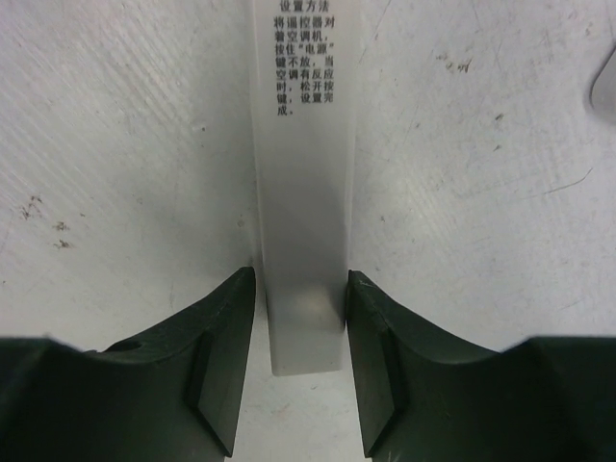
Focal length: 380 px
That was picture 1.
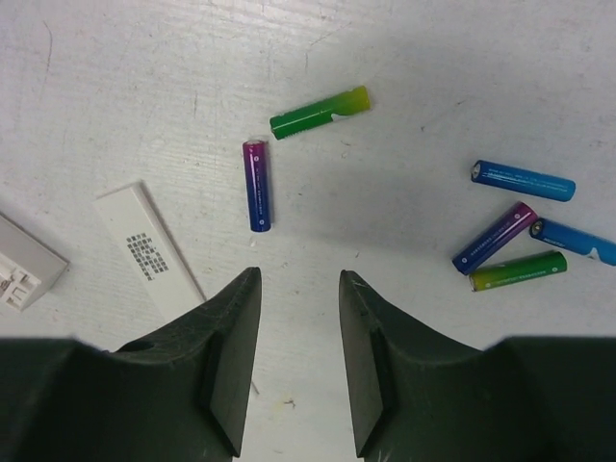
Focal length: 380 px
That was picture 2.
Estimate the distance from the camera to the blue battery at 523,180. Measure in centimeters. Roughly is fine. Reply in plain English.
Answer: Roughly 16 cm.
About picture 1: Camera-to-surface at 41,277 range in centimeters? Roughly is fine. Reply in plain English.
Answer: It's roughly 14 cm from the lens.
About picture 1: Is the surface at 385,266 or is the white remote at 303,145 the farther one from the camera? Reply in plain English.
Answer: I think the surface at 385,266.
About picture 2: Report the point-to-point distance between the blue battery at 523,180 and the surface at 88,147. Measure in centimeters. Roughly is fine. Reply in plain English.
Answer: Looks like 20 cm.
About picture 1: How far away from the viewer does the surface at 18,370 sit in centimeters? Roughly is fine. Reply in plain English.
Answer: The camera is 3 cm from the surface at 18,370.
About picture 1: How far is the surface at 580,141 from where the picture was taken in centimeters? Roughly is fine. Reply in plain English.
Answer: The surface at 580,141 sits about 14 cm away.
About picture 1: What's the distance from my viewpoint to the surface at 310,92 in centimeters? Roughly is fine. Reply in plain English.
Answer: 10 cm, roughly.
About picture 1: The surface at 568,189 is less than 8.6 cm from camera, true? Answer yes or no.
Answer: No.
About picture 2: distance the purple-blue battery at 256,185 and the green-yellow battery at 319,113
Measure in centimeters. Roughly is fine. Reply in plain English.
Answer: My estimate is 4 cm.
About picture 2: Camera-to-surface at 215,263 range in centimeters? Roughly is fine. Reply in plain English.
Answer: Roughly 20 cm from the viewpoint.
